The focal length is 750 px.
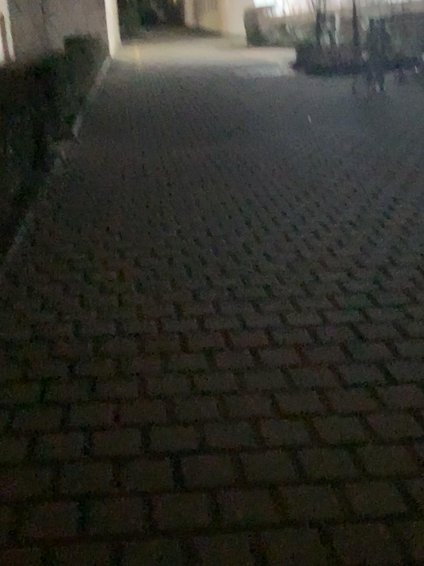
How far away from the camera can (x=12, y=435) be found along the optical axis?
2.67 m

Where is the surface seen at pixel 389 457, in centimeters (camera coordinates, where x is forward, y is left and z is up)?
(252, -59, -58)

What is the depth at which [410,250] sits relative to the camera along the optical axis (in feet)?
14.9

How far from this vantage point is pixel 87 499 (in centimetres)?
232

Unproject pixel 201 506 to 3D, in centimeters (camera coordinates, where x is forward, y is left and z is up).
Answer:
(229, 3, -68)

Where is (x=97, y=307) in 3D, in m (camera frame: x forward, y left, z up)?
(3.85, 0.59, -0.13)

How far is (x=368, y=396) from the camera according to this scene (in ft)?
9.52

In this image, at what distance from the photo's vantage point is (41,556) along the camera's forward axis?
208 cm

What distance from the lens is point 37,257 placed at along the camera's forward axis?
15.3ft

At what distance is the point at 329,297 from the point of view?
3.89m

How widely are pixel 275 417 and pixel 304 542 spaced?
680 mm

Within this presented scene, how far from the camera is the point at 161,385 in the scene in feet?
9.91

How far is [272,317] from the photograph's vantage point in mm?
3652

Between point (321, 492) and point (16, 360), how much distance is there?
1.53 meters
